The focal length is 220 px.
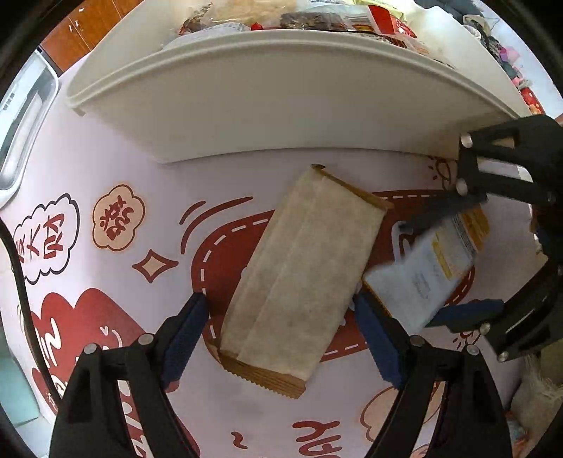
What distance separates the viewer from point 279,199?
0.415 feet

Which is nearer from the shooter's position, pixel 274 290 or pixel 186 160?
pixel 274 290

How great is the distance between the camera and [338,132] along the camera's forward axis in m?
0.109

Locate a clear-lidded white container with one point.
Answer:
[20,116]

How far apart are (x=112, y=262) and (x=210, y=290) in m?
0.078

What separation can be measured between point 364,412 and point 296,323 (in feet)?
0.309

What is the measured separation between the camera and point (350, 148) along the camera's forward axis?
0.435 feet

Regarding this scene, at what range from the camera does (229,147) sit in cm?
11.9

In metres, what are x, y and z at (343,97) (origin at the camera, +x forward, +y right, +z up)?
(0.076, 0.028, 0.061)

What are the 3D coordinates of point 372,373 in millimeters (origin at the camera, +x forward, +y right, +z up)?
(112, 61, -88)

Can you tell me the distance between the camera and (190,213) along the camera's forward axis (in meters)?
0.124

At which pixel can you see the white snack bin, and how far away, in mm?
[282,94], 75 mm

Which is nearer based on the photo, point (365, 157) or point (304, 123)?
point (304, 123)

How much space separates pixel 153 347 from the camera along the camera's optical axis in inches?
2.61

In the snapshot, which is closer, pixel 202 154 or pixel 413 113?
pixel 413 113

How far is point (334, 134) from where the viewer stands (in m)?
0.111

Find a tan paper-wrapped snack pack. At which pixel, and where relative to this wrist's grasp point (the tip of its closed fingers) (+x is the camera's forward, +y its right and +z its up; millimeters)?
(302,278), offset (-24, 11, 15)

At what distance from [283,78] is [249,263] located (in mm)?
93

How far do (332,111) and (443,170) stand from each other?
0.121 meters

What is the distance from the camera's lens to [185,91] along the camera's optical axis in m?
0.063
